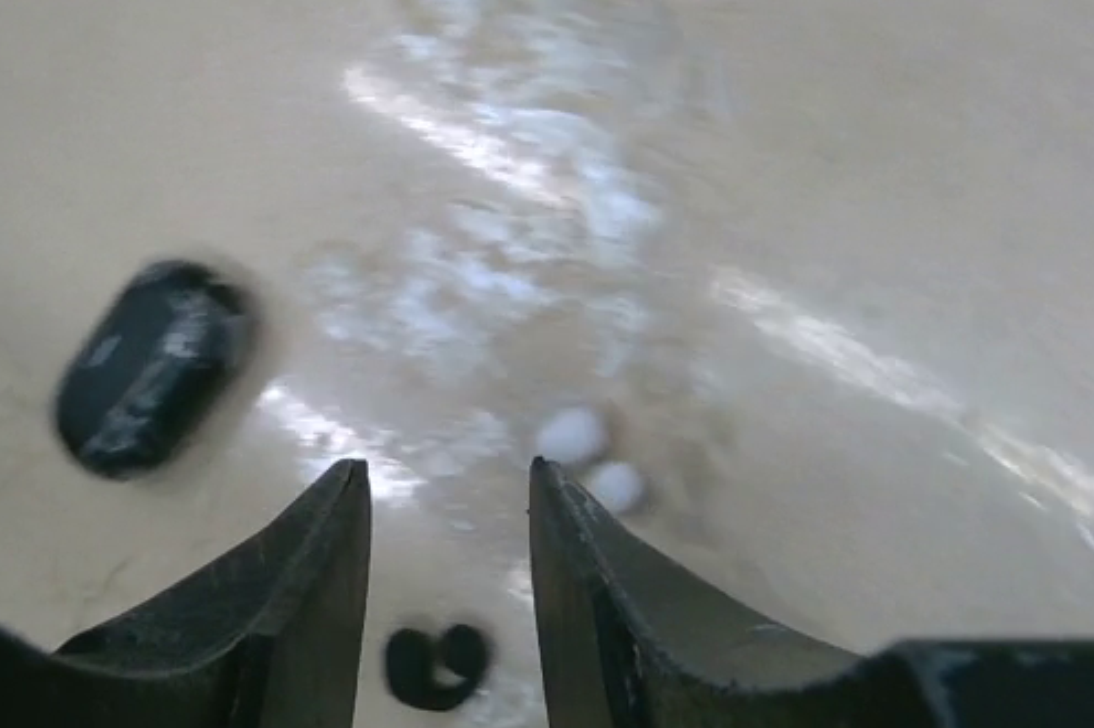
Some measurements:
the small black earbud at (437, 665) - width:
0.7 inches.
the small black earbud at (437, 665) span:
1.1 inches.
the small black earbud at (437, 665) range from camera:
8.8 inches.
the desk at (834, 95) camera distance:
8.0 inches.
